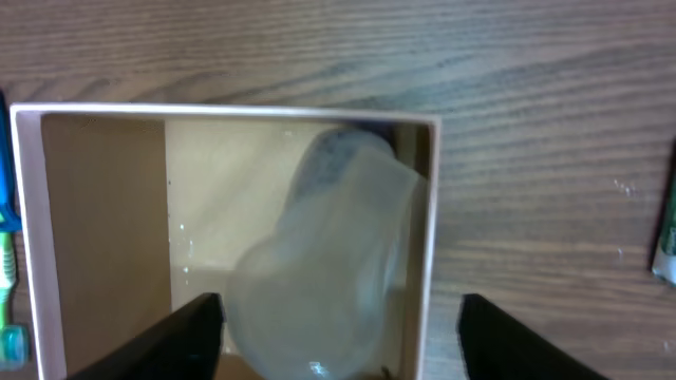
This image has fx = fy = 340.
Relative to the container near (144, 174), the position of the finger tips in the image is lower.
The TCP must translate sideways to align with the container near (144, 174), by 13 centimeters left.
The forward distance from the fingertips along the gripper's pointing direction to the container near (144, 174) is 15 centimeters.
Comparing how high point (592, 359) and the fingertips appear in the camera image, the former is lower.
